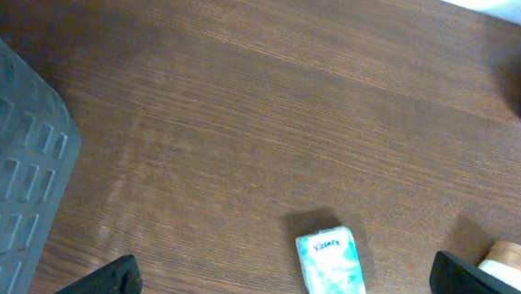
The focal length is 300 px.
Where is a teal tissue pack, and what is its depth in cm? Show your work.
Position in the image: (326, 247)
Edge pixels: (304, 278), (360, 266)
Apparent size = √((360 - 304)² + (278 - 266)²) = 57 px
Actual size ≈ 5.4 cm
Distance = focal length · actual size / apparent size = 300 · 5.4 / 57 = 28.4 cm
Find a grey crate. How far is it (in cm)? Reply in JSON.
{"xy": [36, 131], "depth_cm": 21.3}
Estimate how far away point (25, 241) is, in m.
0.233
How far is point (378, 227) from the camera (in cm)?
31.8
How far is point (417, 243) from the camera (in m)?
0.320
